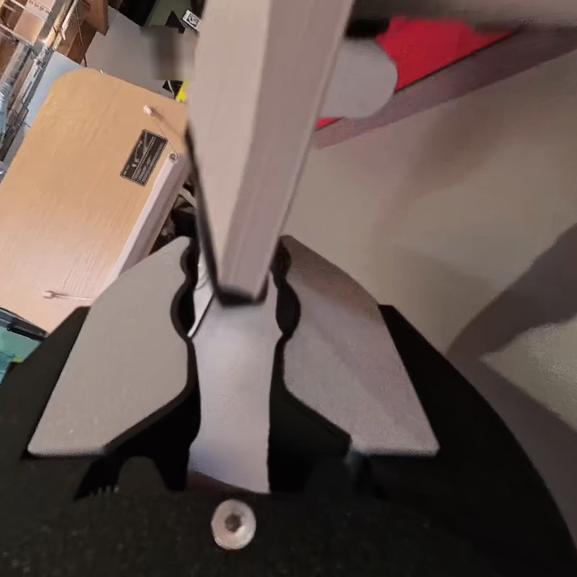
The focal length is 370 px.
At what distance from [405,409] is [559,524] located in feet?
0.079

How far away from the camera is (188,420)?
0.071 m

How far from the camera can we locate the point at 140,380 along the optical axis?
71mm

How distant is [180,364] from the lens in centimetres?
7.5

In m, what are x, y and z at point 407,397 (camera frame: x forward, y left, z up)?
(0.075, -0.022, -0.021)

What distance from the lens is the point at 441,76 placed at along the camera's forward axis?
279mm

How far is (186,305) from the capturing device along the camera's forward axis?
9.6cm

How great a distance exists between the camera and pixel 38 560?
44 millimetres

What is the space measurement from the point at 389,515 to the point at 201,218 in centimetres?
4.9

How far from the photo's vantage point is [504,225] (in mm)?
191

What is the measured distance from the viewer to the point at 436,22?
238 millimetres

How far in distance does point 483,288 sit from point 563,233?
3.7cm

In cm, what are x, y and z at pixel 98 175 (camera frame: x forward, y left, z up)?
(44.8, 25.4, 14.9)

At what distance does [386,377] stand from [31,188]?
543 millimetres

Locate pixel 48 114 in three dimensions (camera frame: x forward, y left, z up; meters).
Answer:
(0.453, 0.333, 0.239)

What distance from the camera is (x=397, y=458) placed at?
0.065 meters

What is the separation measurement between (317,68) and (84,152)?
522mm
